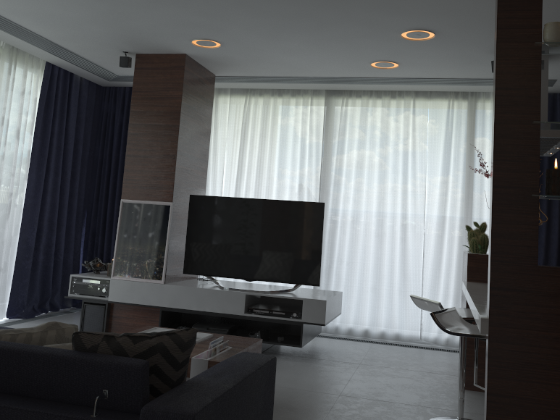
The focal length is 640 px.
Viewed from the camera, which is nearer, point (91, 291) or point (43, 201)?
point (91, 291)

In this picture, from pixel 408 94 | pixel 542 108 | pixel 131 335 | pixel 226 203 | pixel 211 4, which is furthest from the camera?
pixel 408 94

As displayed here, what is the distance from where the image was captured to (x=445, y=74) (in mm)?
5779

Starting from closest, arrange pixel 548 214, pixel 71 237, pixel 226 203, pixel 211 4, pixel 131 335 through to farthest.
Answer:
pixel 131 335 → pixel 211 4 → pixel 226 203 → pixel 548 214 → pixel 71 237

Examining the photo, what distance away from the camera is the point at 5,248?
19.8 feet

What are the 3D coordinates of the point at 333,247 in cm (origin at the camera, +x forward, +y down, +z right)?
(676, 38, 56)

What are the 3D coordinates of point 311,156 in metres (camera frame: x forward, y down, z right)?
(6.89, -0.58, 0.34)

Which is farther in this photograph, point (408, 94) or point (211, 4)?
point (408, 94)

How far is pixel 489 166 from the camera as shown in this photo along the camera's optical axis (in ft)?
21.1

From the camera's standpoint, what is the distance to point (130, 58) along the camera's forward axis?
227 inches

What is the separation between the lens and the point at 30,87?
6193 millimetres

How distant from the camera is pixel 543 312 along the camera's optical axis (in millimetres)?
2519

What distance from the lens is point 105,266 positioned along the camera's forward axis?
6108mm

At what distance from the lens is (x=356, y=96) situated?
6803mm

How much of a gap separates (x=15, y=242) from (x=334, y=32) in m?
3.73

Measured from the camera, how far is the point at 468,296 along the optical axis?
12.2 ft

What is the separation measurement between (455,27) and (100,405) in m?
3.53

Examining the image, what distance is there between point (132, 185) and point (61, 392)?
3731 millimetres

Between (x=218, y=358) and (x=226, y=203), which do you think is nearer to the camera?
(x=218, y=358)

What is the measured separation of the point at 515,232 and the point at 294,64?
3.64m

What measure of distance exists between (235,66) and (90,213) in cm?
264

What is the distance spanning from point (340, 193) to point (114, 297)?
8.38 ft

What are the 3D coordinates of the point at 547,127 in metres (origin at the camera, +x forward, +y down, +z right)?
(2.60, -0.34, 1.09)
